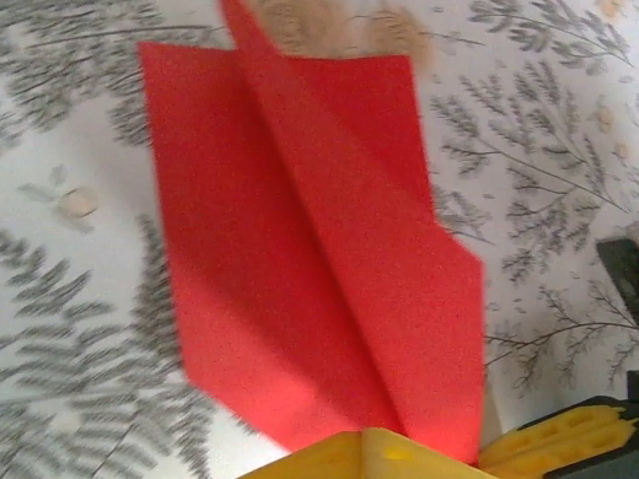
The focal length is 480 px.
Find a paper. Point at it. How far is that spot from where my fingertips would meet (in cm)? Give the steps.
Where the fingertips would meet: pixel (363, 455), depth ≈ 9.4 cm
Paper: pixel (327, 297), depth ≈ 15.7 cm
Ahead = object depth - fingertip depth = 15.7 - 9.4 = 6.3 cm
Right of the fingertips ≈ -1.1 cm
Down from the fingertips ≈ -2.9 cm
Straight-line distance = sqrt(ahead^2 + right^2 + down^2) = sqrt(6.3^2 + (-1.1)^2 + (-2.9)^2) = 7.0 cm
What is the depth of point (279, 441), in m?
0.148
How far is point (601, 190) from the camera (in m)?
0.230
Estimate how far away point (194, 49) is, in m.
0.146
